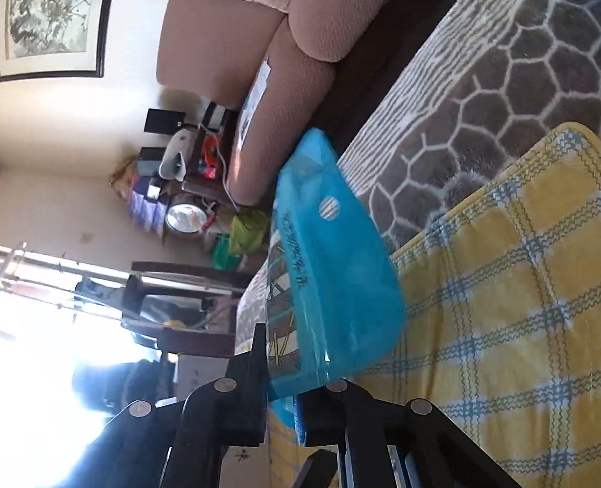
extra camera distance the surface at [63, 216] compared to the surface at [109, 389] (m): 0.580
point-to-point distance the surface at [401, 410]–the surface at [356, 416] (m): 0.015
depth margin the surface at [108, 290] over the surface at [207, 54] (m): 0.182
the surface at [356, 416] depth value (m): 0.064
z offset the surface at [166, 295] from the surface at [401, 410] (m): 1.392
